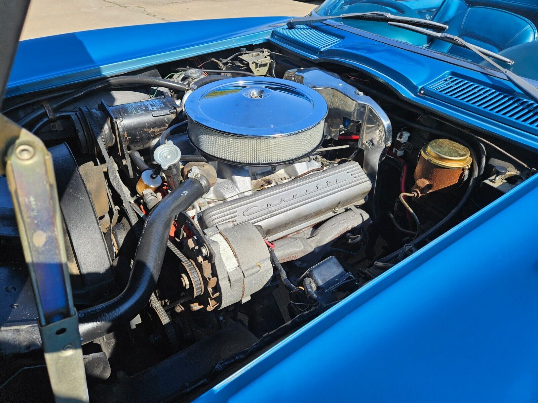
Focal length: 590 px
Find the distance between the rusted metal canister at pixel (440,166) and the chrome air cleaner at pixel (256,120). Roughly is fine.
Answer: About 0.5 metres.
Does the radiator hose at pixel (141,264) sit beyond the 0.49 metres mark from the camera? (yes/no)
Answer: Yes.
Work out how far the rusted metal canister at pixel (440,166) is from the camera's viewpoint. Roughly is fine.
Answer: About 1.4 metres.
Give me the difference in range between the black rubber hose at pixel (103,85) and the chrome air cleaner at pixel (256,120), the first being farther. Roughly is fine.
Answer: About 0.3 metres.
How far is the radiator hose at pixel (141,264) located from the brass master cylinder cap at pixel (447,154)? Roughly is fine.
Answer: About 0.8 metres.
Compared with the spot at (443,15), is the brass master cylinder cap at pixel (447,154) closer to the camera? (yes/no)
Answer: Yes.
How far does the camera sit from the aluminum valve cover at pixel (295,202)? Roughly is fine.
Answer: About 1.4 metres.
